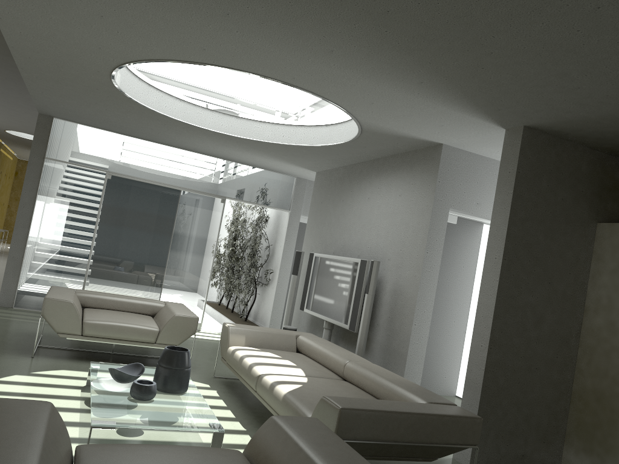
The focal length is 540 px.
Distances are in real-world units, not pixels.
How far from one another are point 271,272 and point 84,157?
340 cm

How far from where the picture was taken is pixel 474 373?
423 cm

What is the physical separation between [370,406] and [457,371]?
9.04 feet

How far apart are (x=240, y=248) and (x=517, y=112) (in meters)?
7.14

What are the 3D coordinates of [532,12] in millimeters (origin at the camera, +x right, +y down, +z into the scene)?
(1071, -1056, 2577)

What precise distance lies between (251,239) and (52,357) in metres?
5.06

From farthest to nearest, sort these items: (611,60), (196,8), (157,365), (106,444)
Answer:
(157,365)
(196,8)
(611,60)
(106,444)

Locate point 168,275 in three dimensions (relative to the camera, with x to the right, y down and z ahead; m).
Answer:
(-2.12, 0.66, 8.09)

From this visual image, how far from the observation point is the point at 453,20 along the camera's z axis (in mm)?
2797

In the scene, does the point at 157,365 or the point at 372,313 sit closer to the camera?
the point at 157,365

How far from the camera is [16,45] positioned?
14.9 feet

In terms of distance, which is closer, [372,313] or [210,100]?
[372,313]

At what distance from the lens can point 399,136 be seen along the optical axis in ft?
17.2

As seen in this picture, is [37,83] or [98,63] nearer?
[98,63]

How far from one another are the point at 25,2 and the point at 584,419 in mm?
5181

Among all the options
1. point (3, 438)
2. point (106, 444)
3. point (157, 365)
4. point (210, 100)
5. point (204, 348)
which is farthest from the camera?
point (204, 348)

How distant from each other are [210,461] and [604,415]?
336 cm

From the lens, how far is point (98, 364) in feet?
14.4

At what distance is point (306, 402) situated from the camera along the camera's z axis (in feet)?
11.5

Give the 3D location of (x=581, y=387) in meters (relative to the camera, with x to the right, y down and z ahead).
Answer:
(2.24, 1.28, 4.41)

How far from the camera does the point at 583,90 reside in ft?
11.1

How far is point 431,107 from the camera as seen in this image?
4212mm

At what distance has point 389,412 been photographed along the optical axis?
307cm
